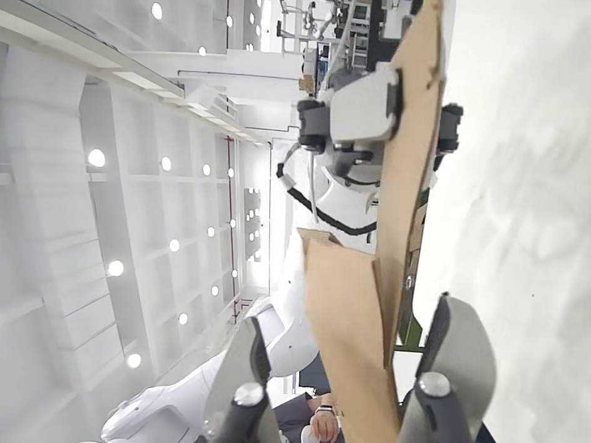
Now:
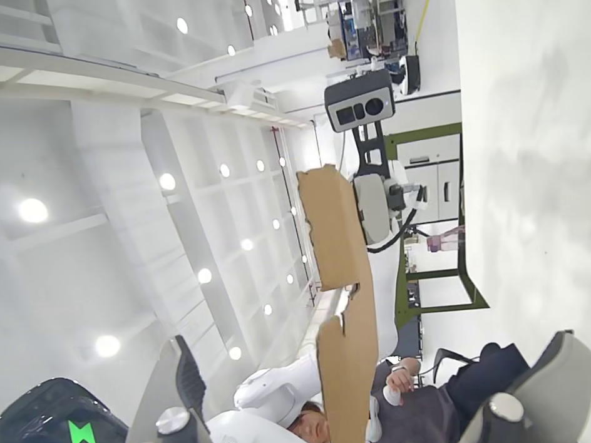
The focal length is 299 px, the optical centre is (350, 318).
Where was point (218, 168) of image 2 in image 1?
[159, 160]
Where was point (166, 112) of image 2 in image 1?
[114, 88]
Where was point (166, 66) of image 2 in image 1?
[129, 43]
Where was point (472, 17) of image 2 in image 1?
[471, 48]
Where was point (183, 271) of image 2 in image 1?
[90, 258]
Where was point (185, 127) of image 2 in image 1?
[132, 108]
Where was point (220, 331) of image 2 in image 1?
[120, 332]
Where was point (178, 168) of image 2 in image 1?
[112, 147]
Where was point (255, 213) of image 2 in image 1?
[191, 215]
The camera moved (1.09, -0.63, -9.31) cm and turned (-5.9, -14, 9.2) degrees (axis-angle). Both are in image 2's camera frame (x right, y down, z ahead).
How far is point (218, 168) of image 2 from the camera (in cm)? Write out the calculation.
In image 1: (159, 160)
Lens distortion: too large to triangulate
Estimated depth ≈ 580.4 cm
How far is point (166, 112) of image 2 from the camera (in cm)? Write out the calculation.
In image 1: (114, 88)
Lens distortion: too large to triangulate
Estimated depth ≈ 464.3 cm
